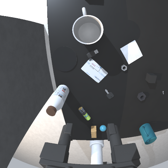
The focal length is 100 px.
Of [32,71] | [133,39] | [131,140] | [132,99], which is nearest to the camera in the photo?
[133,39]

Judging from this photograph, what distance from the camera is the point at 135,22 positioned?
262 millimetres

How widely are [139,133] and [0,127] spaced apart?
813mm

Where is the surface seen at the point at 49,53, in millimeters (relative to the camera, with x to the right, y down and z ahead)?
(-385, -339, 997)

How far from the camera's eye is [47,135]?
1.624 metres

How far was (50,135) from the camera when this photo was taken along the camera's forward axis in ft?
5.232

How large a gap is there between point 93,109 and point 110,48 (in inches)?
10.40

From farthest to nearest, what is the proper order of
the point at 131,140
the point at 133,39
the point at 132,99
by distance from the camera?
the point at 131,140, the point at 132,99, the point at 133,39

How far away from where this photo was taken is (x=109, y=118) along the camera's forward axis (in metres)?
0.437

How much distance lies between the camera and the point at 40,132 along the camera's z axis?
1.608 meters

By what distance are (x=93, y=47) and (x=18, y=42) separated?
1.873 ft

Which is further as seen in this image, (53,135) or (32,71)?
(53,135)

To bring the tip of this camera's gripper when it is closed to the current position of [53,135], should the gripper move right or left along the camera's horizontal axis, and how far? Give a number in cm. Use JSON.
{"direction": "left", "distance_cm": 57.9}

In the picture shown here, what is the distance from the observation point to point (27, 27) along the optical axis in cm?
61.7

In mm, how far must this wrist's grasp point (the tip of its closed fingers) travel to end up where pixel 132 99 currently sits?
341

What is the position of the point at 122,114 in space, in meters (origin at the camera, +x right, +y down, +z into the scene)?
(0.180, 0.147, 0.423)

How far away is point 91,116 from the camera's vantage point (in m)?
0.439

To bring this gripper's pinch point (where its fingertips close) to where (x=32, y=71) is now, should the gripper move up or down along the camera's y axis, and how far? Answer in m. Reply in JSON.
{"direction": "up", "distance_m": 0.158}

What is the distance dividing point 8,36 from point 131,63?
695 millimetres

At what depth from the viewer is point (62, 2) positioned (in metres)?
0.256

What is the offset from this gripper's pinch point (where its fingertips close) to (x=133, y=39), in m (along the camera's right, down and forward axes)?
(0.163, -0.211, 0.177)

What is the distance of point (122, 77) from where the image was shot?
351 mm

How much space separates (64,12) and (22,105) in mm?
635

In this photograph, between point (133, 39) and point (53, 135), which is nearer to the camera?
point (133, 39)

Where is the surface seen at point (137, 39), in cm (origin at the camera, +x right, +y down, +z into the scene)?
(18.6, -15.9, 28.7)

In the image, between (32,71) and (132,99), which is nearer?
(132,99)

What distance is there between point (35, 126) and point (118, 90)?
1.729 metres
